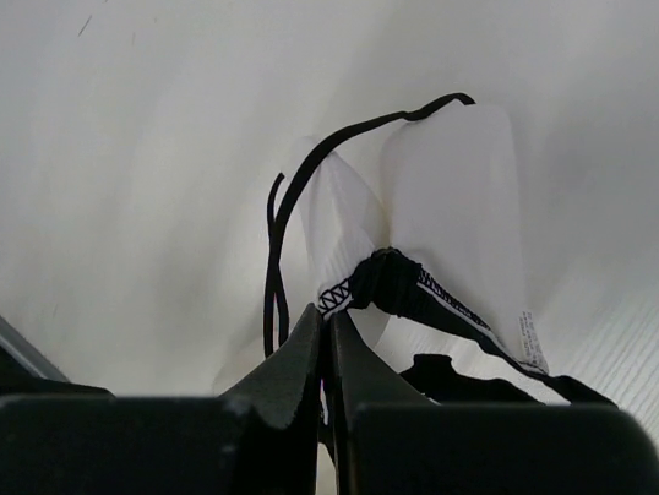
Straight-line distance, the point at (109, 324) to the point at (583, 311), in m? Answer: 0.415 m
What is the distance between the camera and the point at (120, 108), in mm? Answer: 453 mm
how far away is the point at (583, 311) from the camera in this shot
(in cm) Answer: 30.4 cm
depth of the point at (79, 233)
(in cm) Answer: 48.1 cm
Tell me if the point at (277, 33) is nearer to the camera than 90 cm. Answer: yes
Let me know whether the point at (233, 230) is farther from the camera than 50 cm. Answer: no
